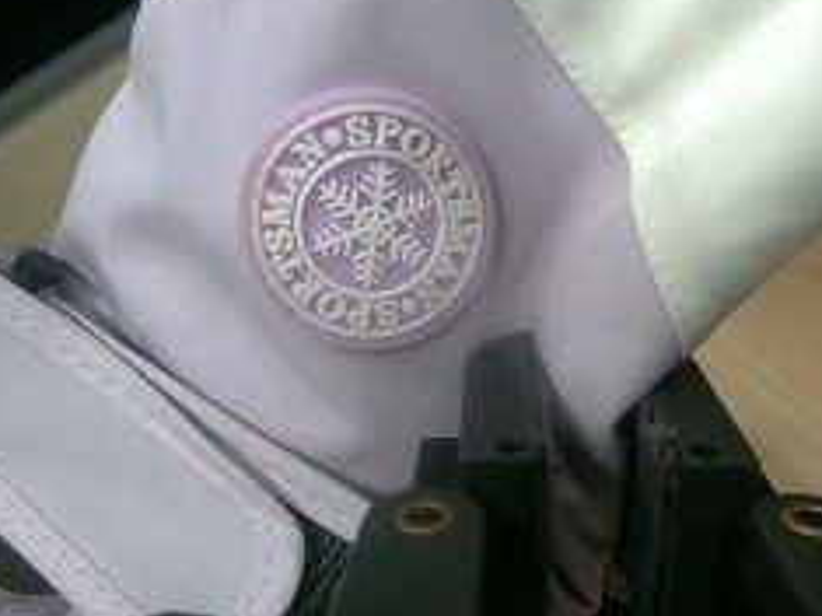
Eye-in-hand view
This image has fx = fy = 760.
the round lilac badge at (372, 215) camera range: 8.9 centimetres
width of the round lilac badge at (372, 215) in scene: 2.7 centimetres
